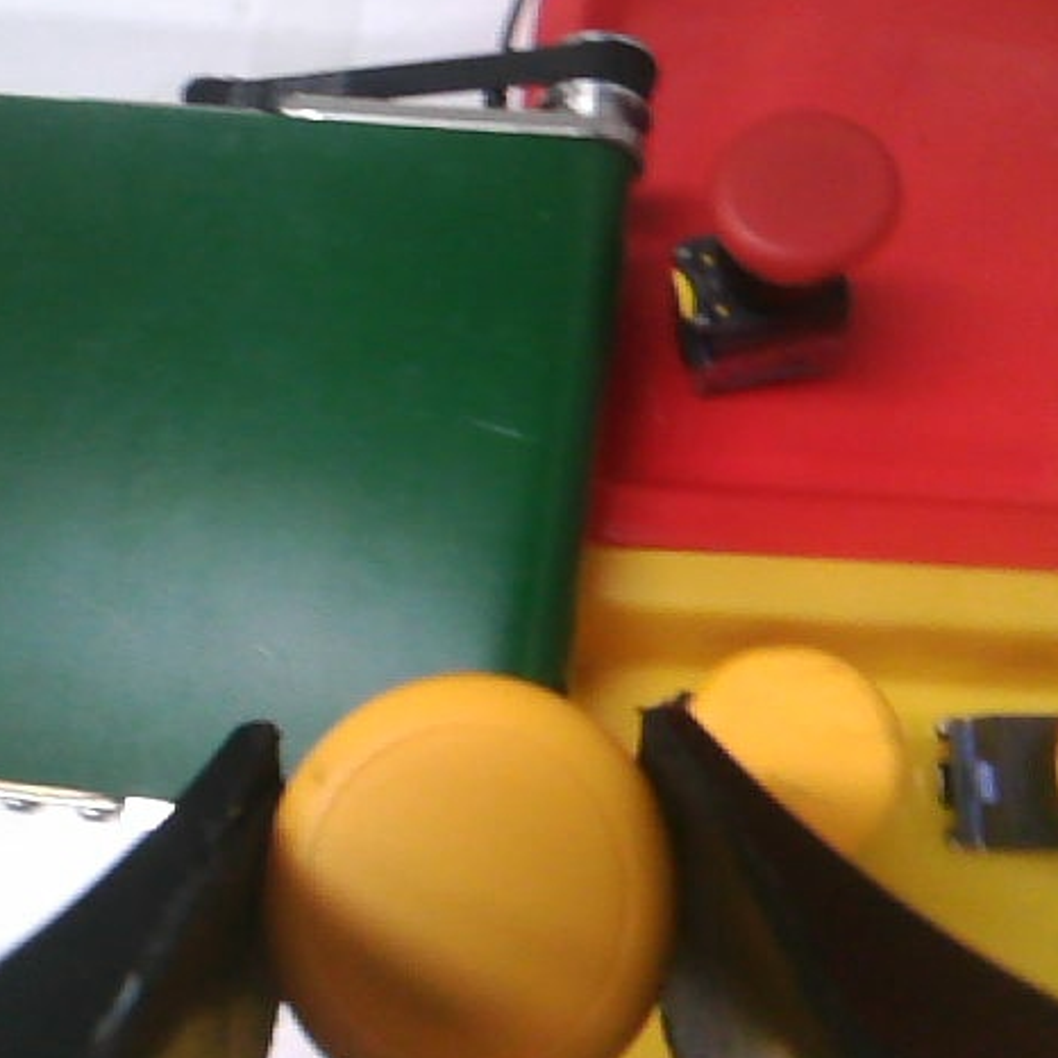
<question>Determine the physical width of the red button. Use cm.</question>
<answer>about 3.7 cm</answer>
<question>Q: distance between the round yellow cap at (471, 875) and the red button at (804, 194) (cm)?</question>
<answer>about 17.3 cm</answer>
